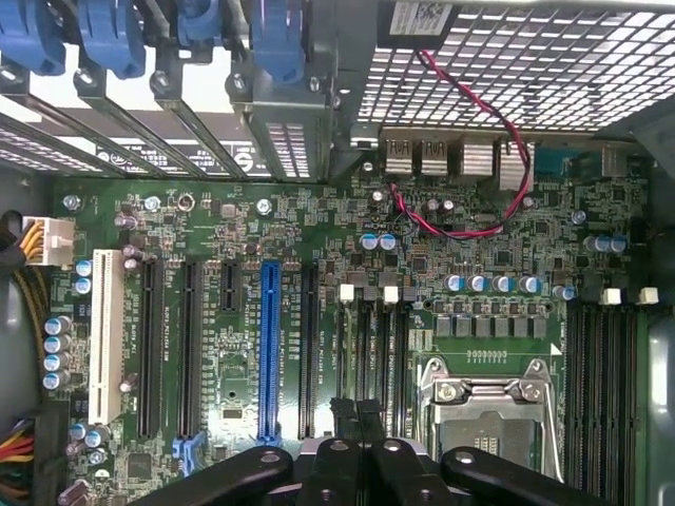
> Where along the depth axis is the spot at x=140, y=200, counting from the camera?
About 21.8 centimetres.
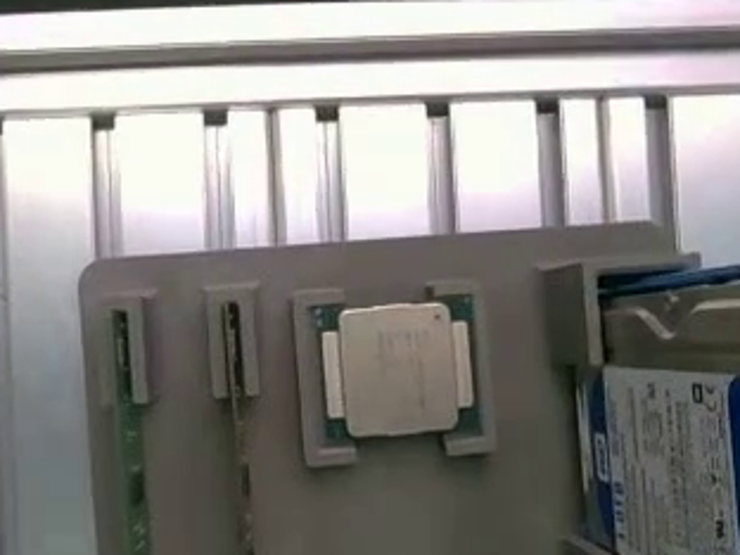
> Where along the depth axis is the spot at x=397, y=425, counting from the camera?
About 31.1 centimetres.
